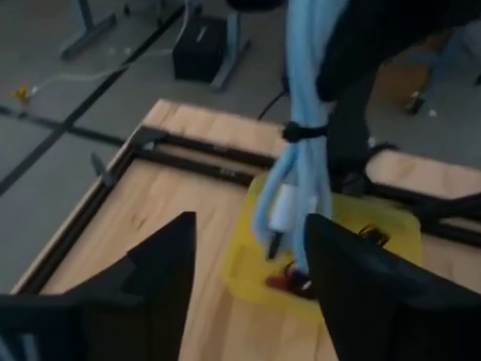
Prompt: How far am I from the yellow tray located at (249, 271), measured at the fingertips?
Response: about 0.432 m

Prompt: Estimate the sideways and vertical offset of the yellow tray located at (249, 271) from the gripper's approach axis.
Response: 0.026 m right, 0.262 m down

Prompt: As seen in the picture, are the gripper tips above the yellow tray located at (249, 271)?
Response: yes

